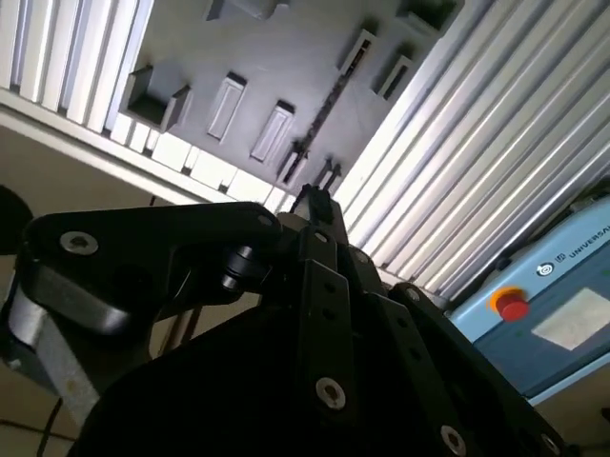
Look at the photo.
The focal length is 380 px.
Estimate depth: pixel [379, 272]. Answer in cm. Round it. 43
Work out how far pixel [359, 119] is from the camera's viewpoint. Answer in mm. 336
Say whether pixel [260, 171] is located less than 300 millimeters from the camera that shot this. no
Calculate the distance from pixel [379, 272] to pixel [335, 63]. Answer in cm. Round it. 23
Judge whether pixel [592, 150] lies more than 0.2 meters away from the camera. yes
